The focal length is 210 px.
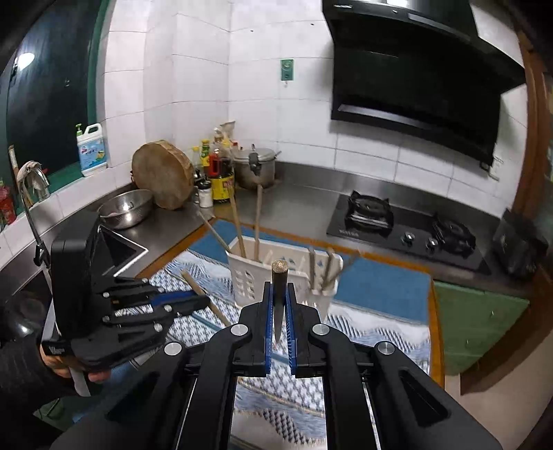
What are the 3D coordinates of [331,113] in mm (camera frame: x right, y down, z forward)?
(266, -583, 872)

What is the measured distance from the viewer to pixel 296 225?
0.777 meters

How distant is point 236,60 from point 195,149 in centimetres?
64.5

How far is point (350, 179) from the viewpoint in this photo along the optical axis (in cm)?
103.1

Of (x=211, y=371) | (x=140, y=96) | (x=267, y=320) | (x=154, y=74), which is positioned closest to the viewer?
(x=211, y=371)

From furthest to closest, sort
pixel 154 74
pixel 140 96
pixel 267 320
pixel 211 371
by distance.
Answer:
pixel 140 96 → pixel 154 74 → pixel 267 320 → pixel 211 371

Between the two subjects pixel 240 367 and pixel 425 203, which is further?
pixel 425 203

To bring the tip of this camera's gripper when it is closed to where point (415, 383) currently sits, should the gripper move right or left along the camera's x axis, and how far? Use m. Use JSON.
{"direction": "right", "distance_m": 0.042}

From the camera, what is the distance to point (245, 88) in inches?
39.50

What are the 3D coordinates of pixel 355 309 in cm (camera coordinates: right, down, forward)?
(17.4, 16.1, 42.1)

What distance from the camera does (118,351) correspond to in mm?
104

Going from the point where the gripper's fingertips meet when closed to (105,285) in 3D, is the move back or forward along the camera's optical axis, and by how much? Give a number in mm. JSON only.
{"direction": "forward", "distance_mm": 39}

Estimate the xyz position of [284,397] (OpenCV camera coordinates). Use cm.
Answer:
(1.4, 26.0, 27.0)

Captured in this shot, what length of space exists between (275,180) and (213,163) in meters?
0.432

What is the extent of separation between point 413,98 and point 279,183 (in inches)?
33.30

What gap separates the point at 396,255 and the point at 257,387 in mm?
586

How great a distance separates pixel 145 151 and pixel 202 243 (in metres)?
0.535

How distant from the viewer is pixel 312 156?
3.531 feet

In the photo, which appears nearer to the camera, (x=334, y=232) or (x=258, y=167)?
(x=334, y=232)

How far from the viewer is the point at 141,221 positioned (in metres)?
0.771

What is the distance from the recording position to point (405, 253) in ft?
2.107

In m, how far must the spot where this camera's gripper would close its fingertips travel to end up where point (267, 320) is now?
0.044

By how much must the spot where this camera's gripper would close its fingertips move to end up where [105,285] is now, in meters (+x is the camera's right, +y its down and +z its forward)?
(-0.181, 0.016, 0.039)

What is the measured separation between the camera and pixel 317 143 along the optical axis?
102.8 cm

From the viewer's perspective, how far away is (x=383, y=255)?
62.5 cm

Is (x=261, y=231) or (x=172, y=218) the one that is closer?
(x=261, y=231)

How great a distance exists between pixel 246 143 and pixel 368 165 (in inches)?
27.62
